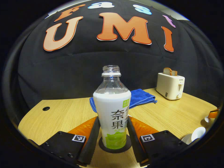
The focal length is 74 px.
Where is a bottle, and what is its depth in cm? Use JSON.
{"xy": [112, 111], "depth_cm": 9.1}
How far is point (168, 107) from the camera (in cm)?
28.9
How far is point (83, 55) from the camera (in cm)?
36.5
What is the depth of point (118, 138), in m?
0.10
